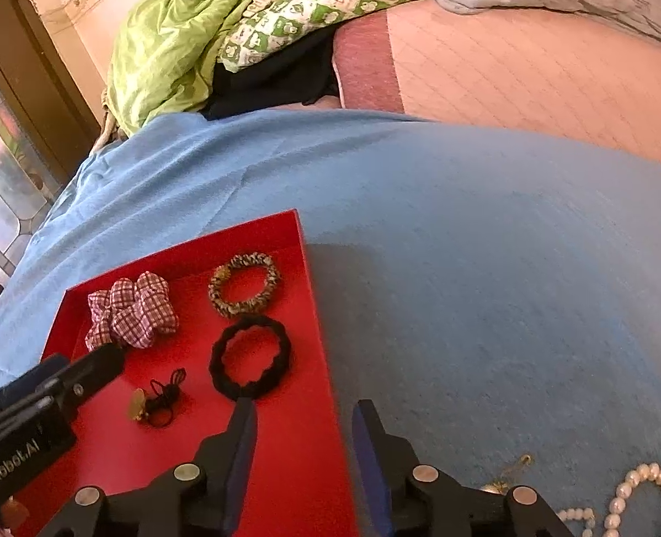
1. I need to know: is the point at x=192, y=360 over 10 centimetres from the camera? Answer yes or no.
Yes
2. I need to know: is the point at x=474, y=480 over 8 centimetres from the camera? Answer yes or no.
Yes
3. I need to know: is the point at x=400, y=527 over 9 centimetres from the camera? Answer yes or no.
No
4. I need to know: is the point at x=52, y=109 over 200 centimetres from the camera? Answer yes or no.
No
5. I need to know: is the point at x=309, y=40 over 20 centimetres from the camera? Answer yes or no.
Yes
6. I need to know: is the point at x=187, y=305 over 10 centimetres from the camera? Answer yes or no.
Yes
